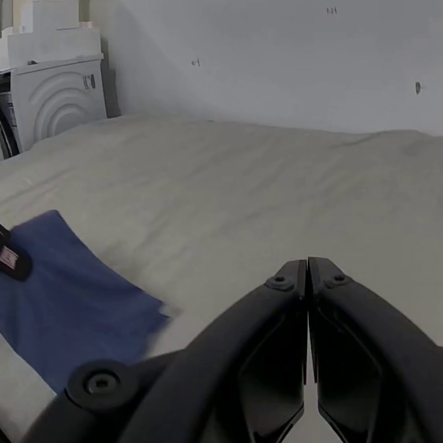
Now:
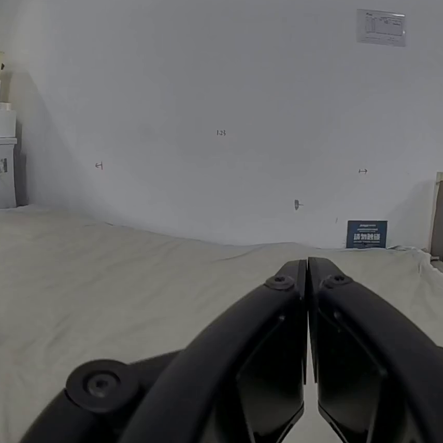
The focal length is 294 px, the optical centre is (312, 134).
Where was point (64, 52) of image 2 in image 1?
out of view
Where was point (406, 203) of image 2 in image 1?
out of view
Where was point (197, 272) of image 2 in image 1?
[314, 157]
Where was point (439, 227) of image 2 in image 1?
out of view
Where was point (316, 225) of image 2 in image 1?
[438, 110]
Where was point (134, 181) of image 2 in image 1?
[236, 72]
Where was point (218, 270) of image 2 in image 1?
[338, 154]
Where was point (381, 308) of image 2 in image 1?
on the gripper
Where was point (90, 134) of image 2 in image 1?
[183, 32]
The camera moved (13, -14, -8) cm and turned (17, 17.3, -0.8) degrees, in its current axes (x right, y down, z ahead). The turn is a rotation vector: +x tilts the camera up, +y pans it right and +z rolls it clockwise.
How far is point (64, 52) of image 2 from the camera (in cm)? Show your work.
Same point in image 1: out of view, so can't triangulate
Depth by eye ≈ 119.5 cm
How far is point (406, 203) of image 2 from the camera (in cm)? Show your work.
Same point in image 1: out of view, so can't triangulate
Depth by eye ≈ 123.0 cm
